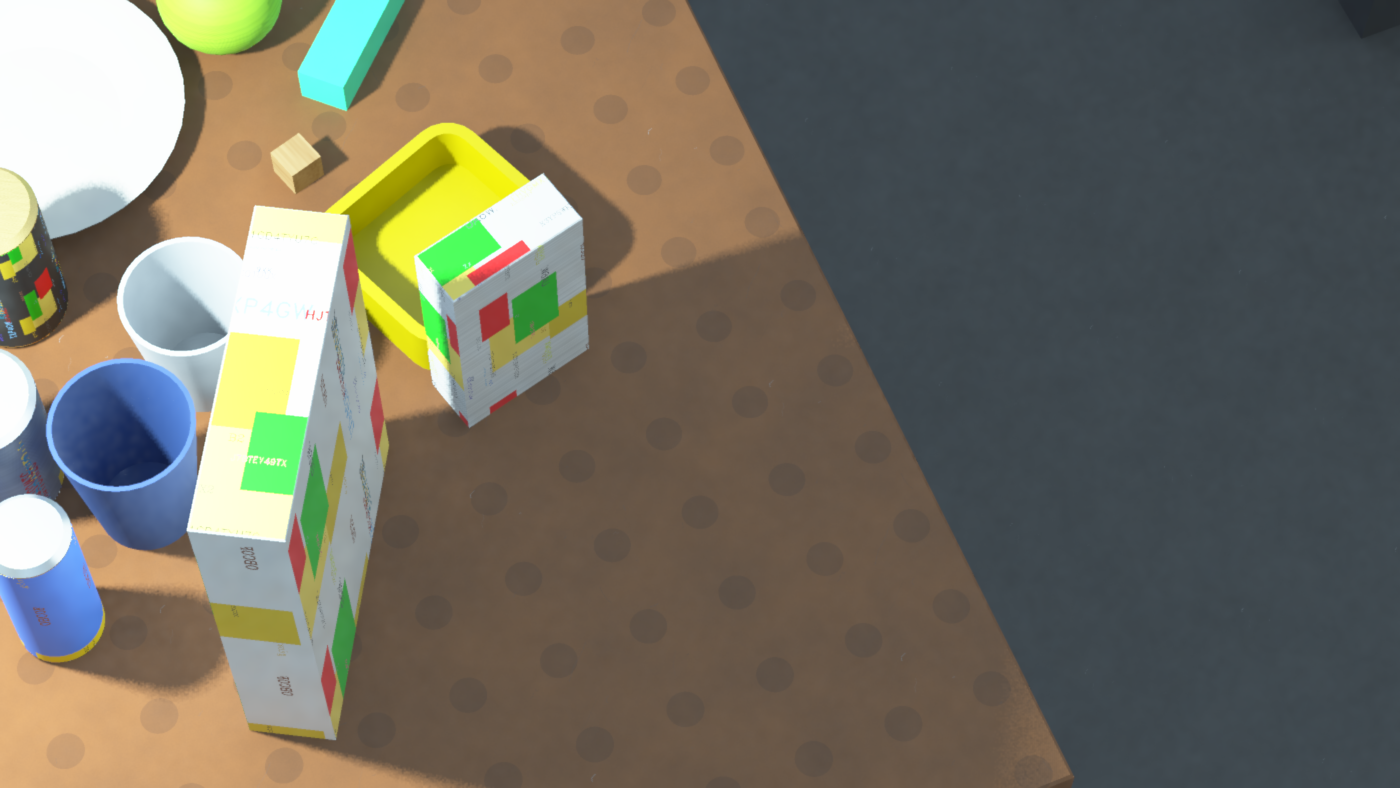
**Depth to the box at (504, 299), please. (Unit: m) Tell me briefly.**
The camera depth at the box at (504, 299) is 1.97 metres.

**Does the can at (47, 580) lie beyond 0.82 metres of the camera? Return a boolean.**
True

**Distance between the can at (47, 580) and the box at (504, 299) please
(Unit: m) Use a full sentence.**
Between the can at (47, 580) and the box at (504, 299), the distance is 0.31 metres.

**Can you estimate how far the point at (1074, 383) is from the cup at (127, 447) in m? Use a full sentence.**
The actual distance between the cup at (127, 447) and the point at (1074, 383) is close to 1.19 metres.

